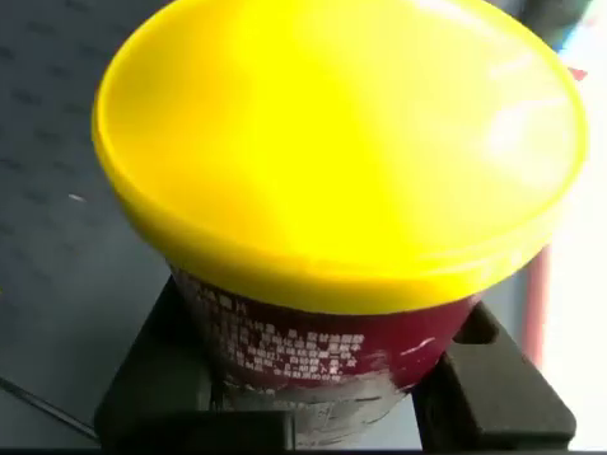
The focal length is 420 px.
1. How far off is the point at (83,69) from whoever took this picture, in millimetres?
approximately 263 millimetres
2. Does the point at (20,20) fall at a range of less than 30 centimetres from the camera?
yes
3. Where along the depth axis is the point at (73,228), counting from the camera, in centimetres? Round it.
approximately 28 centimetres
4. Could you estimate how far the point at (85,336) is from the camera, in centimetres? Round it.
approximately 25 centimetres
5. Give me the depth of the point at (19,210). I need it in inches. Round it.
approximately 10 inches
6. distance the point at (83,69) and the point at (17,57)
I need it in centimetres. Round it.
approximately 5 centimetres
